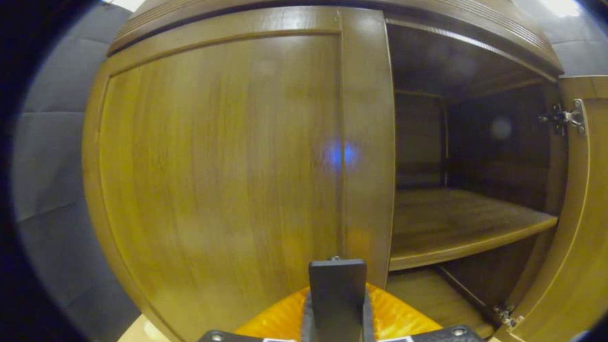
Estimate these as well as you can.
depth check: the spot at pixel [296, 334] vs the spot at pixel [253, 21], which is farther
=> Probably the spot at pixel [253, 21].
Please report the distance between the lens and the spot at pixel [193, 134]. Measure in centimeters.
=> Its depth is about 15.2 cm.
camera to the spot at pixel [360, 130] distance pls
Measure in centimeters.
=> The camera is 14.7 cm from the spot at pixel [360, 130].
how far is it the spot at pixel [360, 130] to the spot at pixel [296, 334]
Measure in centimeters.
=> Estimated: 14.8 cm.
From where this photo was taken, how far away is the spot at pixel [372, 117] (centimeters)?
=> That's 14.6 cm.
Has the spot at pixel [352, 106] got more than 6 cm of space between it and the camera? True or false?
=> true
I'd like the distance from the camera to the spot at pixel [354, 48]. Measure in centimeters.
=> Around 14.0 cm.
